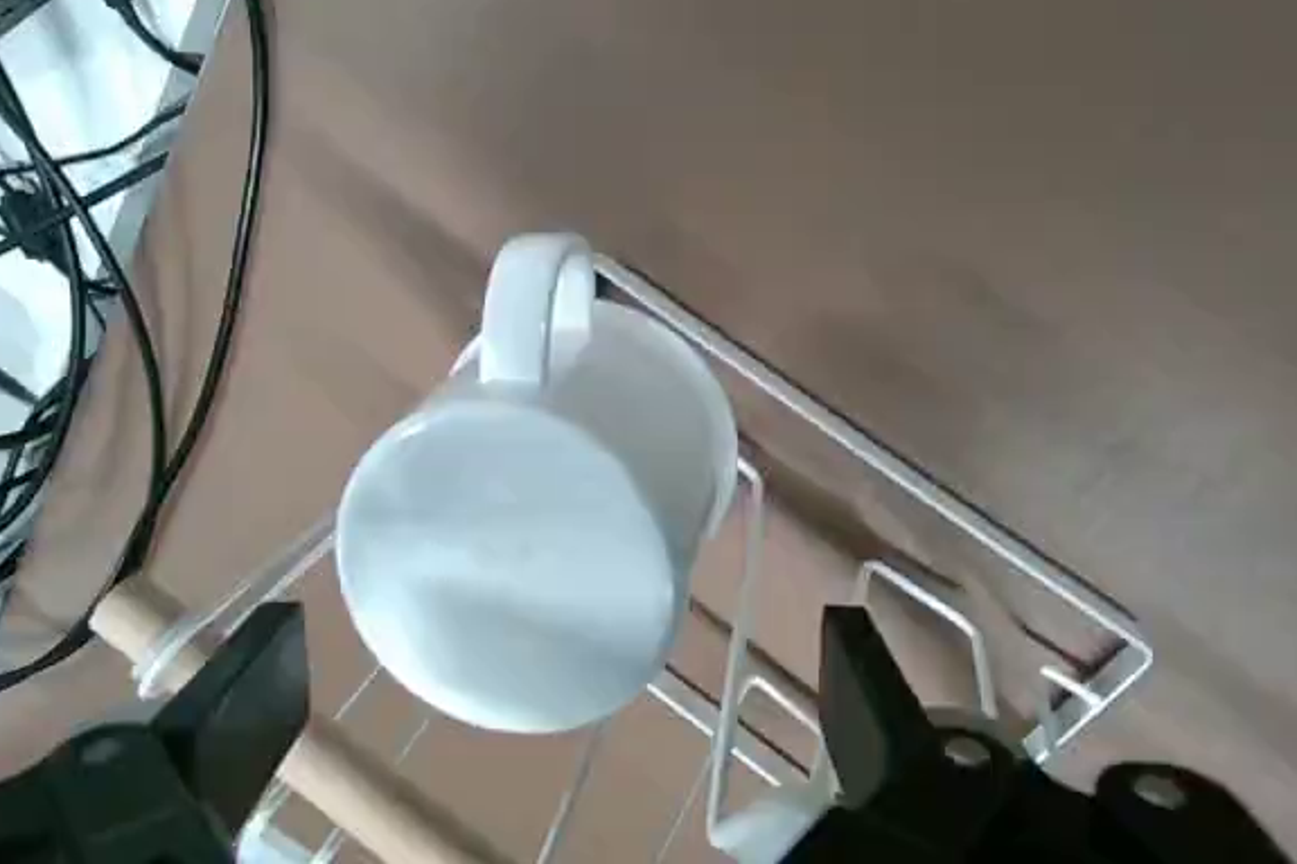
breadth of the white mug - 5.8 cm
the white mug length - 9.7 cm
